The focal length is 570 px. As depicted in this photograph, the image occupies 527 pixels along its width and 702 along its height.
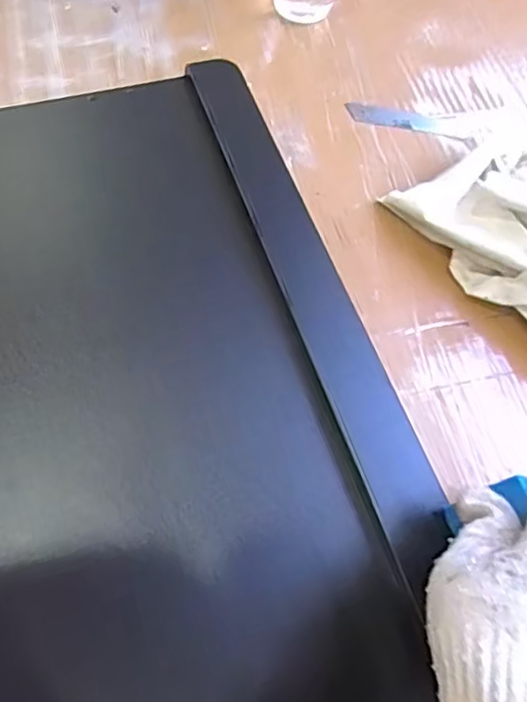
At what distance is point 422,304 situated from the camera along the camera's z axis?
0.422m

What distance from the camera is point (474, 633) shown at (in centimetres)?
24.8

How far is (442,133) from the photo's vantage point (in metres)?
0.491

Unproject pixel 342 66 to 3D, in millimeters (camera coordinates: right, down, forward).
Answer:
(71, -261, 499)

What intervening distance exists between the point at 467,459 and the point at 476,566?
0.130 metres

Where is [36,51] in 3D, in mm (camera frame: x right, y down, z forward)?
(-200, -265, 446)

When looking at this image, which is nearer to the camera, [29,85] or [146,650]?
[146,650]

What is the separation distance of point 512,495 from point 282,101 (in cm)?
33.1

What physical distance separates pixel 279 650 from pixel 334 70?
0.439m

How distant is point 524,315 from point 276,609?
246 millimetres

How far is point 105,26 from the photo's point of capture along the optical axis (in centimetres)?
46.8

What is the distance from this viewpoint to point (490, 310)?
431mm

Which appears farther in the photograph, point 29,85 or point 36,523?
point 29,85

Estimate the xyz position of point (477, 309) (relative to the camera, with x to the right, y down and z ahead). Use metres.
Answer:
(0.145, -0.035, 0.430)

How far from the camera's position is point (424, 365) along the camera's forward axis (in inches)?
16.10

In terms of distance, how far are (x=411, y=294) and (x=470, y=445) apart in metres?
0.104

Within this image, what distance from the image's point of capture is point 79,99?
1.364 ft

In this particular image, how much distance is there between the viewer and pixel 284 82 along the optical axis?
1.562 feet

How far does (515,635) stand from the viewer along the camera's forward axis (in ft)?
0.798

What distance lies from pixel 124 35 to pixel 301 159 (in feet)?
0.653
